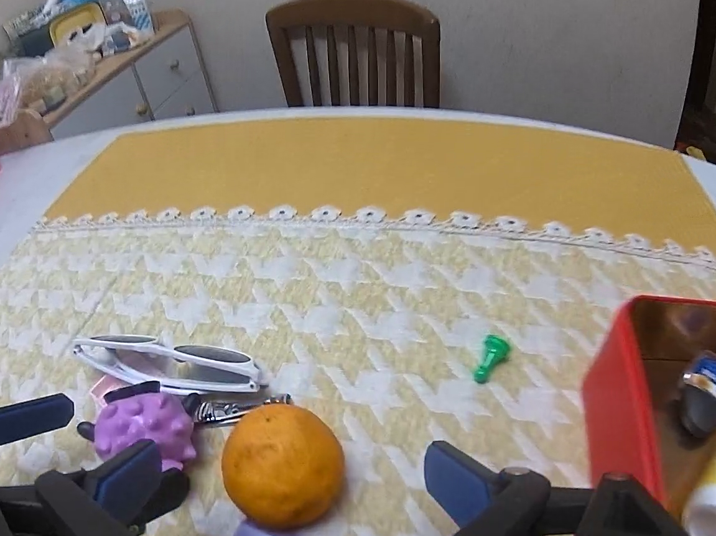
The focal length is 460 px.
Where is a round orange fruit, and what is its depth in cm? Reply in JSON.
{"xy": [282, 459], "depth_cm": 17.9}
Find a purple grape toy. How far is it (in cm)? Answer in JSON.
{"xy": [157, 417], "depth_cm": 21.2}
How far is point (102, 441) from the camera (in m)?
0.208
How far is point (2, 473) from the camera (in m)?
0.254
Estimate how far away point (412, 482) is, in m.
0.212
